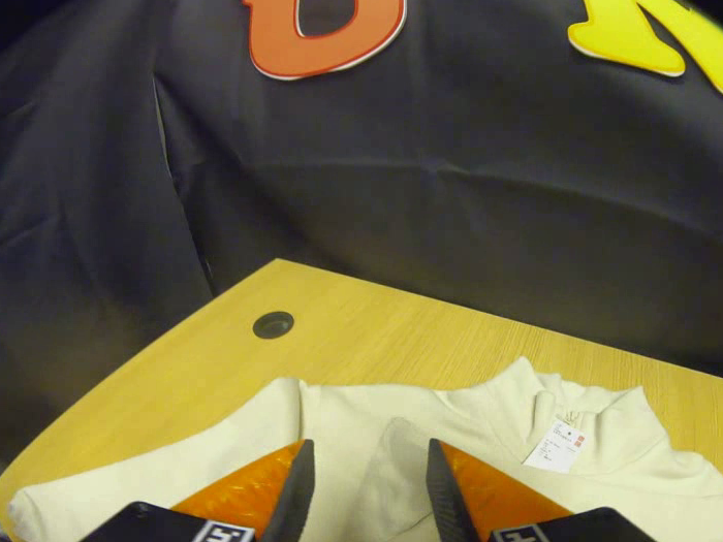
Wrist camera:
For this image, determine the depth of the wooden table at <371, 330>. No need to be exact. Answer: 39 centimetres.
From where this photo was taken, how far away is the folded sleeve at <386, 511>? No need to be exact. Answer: 18 centimetres.
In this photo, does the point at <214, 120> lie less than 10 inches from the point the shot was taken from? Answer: No.
